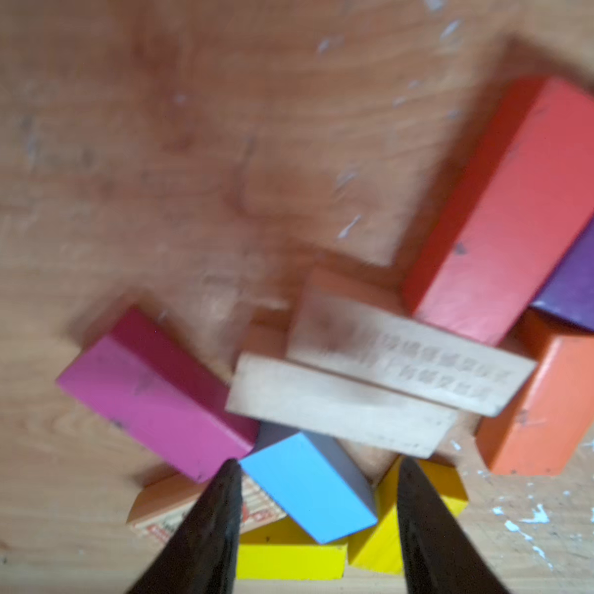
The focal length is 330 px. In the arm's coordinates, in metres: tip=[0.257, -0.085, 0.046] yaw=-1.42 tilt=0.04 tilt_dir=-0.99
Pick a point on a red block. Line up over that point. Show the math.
Red block: at (558, 147)
Spot straight below the gripper: (316, 415)
Gap right in the image ~ 0.058 m
Gap up in the image ~ 0.080 m
Image right, in the arm's axes = (cos(yaw), sin(yaw)) = (cos(-1.42), sin(-1.42)) = (0.150, -0.989)
Image up, in the arm's axes = (-sin(yaw), cos(yaw)) = (0.989, 0.150)
Move = gap right * image right + gap up * image up = 0.058 * (0.150, -0.989) + 0.080 * (0.989, 0.150) = (0.088, -0.045) m
Target = tip + move = (0.257, -0.085) + (0.088, -0.045) = (0.345, -0.130) m
Length of the move = sqrt(0.088**2 + (-0.045)**2) = 0.099 m
Already lined up (within 0.02 m)? 0.099 >= 0.02, so no
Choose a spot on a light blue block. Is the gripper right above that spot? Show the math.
Light blue block: at (301, 467)
Spot straight below the gripper: (316, 415)
Gap right in the image ~ -0.006 m
Gap up in the image ~ -0.023 m
Image right, in the arm's axes = (cos(yaw), sin(yaw)) = (cos(-1.42), sin(-1.42)) = (0.150, -0.989)
Image up, in the arm's axes = (-sin(yaw), cos(yaw)) = (0.989, 0.150)
Move = gap right * image right + gap up * image up = -0.006 * (0.150, -0.989) + (-0.023) * (0.989, 0.150) = (-0.024, 0.002) m
Target = tip + move = (0.257, -0.085) + (-0.024, 0.002) = (0.233, -0.083) m
Length of the move = sqrt((-0.024)**2 + 0.002**2) = 0.024 m
Lined up (within 0.02 m)? 0.024 >= 0.02, so no
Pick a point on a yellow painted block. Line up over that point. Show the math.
Yellow painted block: at (373, 545)
Spot straight below the gripper: (316, 415)
Gap right in the image ~ 0.025 m
Gap up in the image ~ -0.073 m
Image right, in the arm's axes = (cos(yaw), sin(yaw)) = (cos(-1.42), sin(-1.42)) = (0.150, -0.989)
Image up, in the arm's axes = (-sin(yaw), cos(yaw)) = (0.989, 0.150)
Move = gap right * image right + gap up * image up = 0.025 * (0.150, -0.989) + (-0.073) * (0.989, 0.150) = (-0.068, -0.036) m
Target = tip + move = (0.257, -0.085) + (-0.068, -0.036) = (0.189, -0.121) m
Length of the move = sqrt((-0.068)**2 + (-0.036)**2) = 0.077 m
Already lined up (within 0.02 m)? 0.077 >= 0.02, so no
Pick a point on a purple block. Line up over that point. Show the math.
Purple block: at (136, 378)
Spot straight below the gripper: (316, 415)
Gap right in the image ~ -0.056 m
Gap up in the image ~ 0.018 m
Image right, in the arm's axes = (cos(yaw), sin(yaw)) = (cos(-1.42), sin(-1.42)) = (0.150, -0.989)
Image up, in the arm's axes = (-sin(yaw), cos(yaw)) = (0.989, 0.150)
Move = gap right * image right + gap up * image up = -0.056 * (0.150, -0.989) + 0.018 * (0.989, 0.150) = (0.009, 0.058) m
Target = tip + move = (0.257, -0.085) + (0.009, 0.058) = (0.266, -0.027) m
Length of the move = sqrt(0.009**2 + 0.058**2) = 0.059 m
Already lined up (within 0.02 m)? 0.059 >= 0.02, so no
